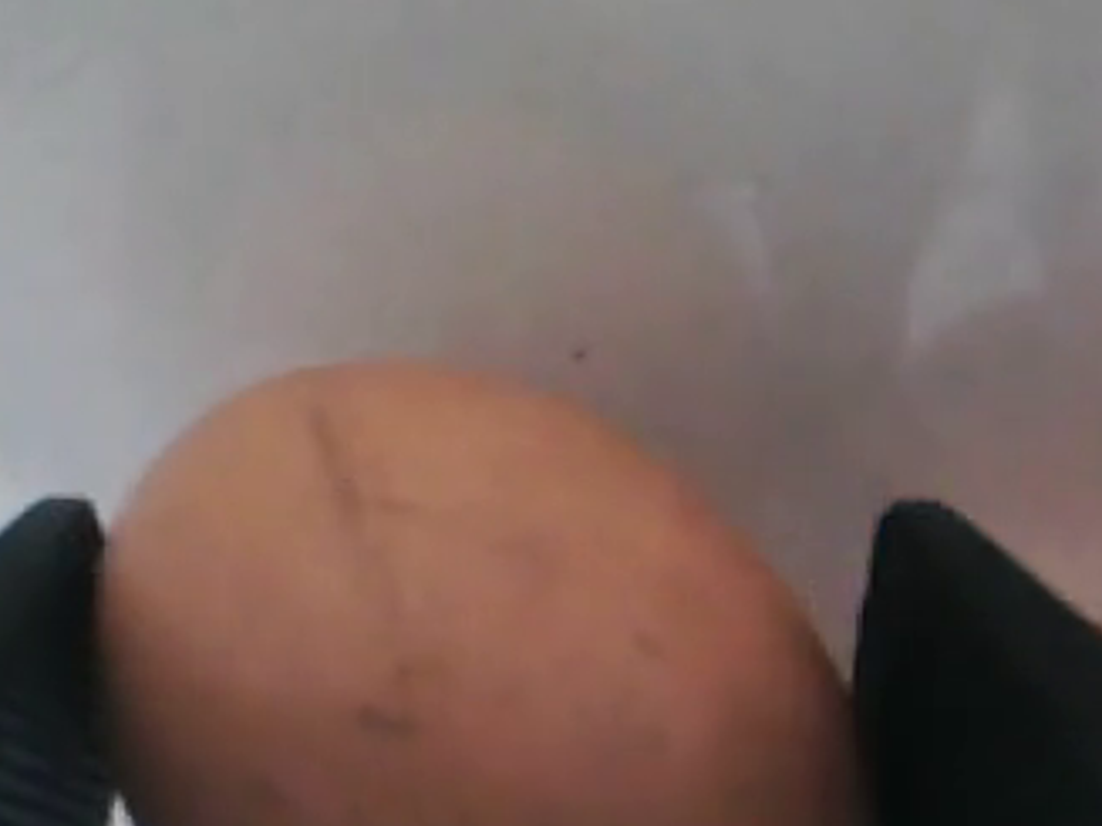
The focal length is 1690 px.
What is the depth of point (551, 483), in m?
0.11
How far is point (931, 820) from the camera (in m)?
0.11
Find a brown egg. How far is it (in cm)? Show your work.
Location: (483, 736)
Edges: (112, 711), (847, 711)
Size in pixels = 847 - 112 = 735 px
True size ≈ 4.8 cm
Depth = focal length * true size / size in pixels = 1690 * 4.8 / 735 = 11.0 cm
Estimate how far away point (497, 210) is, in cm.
13.0
